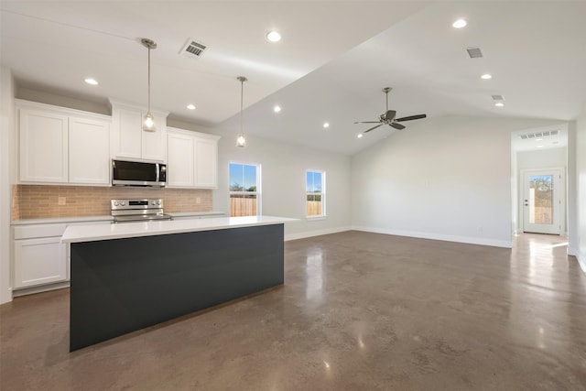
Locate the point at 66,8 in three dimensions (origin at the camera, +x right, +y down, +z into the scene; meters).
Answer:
(-1.81, -1.49, 2.01)

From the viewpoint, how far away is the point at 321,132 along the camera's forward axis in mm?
6871

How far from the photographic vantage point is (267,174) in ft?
21.9

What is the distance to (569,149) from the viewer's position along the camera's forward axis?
5.29 metres

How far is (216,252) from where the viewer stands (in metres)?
2.96

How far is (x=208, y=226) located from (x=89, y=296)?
114 centimetres

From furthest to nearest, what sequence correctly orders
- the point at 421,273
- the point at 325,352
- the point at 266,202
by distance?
the point at 266,202 > the point at 421,273 > the point at 325,352

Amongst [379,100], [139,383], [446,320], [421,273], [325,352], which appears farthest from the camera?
[379,100]

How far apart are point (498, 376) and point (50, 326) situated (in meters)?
3.95

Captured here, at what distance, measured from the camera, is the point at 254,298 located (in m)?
3.15

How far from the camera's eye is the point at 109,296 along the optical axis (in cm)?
227

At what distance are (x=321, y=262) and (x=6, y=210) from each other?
451 cm

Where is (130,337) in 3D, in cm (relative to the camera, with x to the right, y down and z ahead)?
(-149, 131, 231)

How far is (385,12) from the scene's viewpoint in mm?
2012

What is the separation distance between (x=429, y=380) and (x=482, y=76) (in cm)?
418

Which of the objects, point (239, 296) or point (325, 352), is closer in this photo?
point (325, 352)

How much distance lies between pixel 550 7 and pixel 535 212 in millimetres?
8845

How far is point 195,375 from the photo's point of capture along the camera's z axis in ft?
5.92

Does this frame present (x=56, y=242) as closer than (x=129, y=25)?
No

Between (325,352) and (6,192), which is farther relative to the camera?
(6,192)

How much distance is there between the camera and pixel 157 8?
201 cm

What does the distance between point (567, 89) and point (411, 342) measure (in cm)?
448

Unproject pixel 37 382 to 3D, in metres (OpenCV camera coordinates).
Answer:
(-1.77, 1.30, 1.74)
